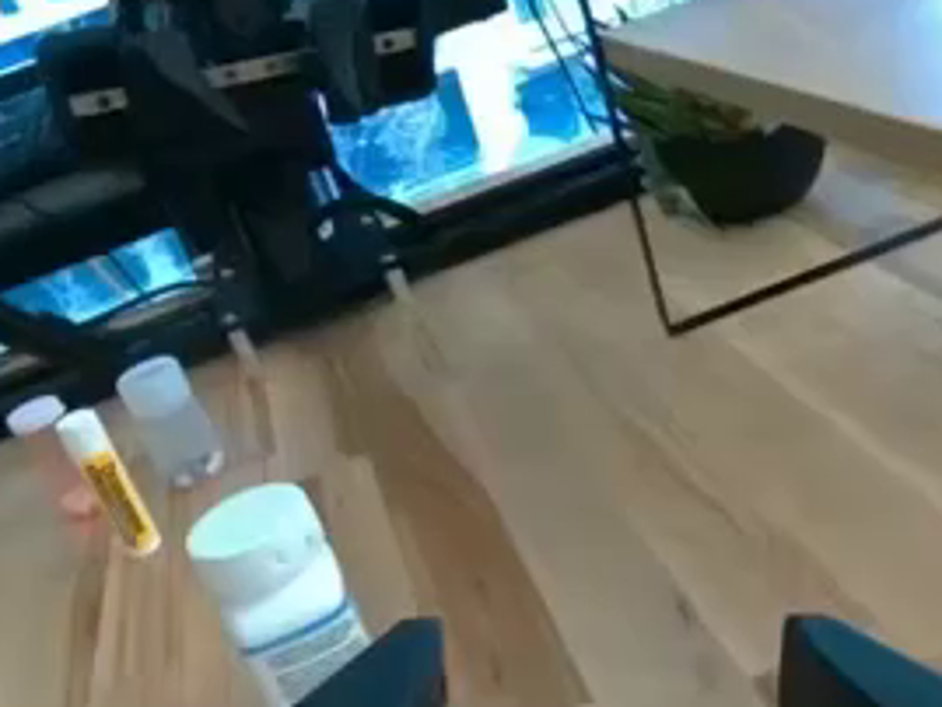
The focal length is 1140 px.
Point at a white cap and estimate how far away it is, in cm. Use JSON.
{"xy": [257, 537], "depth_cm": 33.6}
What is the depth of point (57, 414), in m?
0.670
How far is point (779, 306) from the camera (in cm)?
56.4
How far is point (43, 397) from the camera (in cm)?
74.8
